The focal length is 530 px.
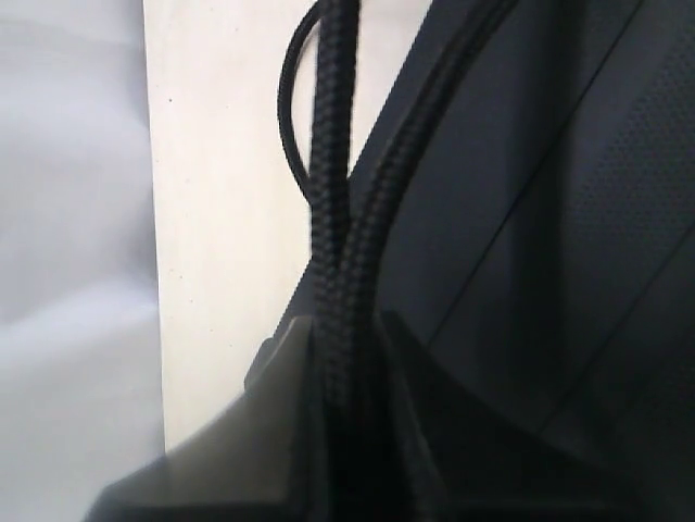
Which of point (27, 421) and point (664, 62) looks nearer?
point (664, 62)

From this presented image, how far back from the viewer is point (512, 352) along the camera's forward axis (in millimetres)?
156

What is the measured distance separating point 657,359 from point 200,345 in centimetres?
30.8

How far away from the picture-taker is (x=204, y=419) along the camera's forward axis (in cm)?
37.6

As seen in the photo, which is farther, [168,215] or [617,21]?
[168,215]

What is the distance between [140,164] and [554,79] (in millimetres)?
339

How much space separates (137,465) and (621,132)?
0.386 metres

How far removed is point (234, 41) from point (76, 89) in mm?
124

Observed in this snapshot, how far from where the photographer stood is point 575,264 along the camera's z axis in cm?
14.2

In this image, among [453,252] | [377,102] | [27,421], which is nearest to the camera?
[453,252]

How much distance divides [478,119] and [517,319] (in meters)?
0.060

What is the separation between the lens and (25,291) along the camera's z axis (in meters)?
0.347

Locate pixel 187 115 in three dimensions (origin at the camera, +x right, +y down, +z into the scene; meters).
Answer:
(-0.113, -0.087, 0.384)

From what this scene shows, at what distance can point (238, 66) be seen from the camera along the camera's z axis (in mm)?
341

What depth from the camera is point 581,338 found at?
0.142 meters

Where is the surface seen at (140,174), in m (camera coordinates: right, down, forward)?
(-0.156, -0.047, 0.408)

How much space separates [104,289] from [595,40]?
352 millimetres

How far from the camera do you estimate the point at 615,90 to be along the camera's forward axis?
13.4 cm

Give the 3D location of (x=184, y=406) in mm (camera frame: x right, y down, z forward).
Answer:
(-118, 124, 395)

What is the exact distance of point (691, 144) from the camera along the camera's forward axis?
0.124 meters

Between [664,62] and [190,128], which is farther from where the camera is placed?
[190,128]

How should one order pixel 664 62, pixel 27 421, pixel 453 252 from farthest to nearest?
pixel 27 421
pixel 453 252
pixel 664 62

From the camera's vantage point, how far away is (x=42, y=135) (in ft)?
1.180
